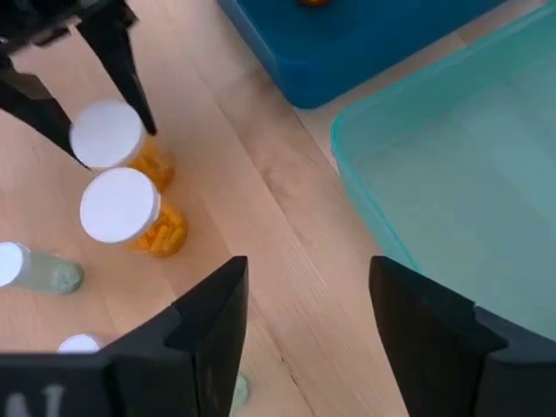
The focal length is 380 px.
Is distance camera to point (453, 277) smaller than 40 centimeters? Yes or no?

Yes.

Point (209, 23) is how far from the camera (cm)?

31.6 centimeters or so.

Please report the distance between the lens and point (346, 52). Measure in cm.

About 23.1 centimeters from the camera.

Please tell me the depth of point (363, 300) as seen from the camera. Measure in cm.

23.3 centimeters, roughly.

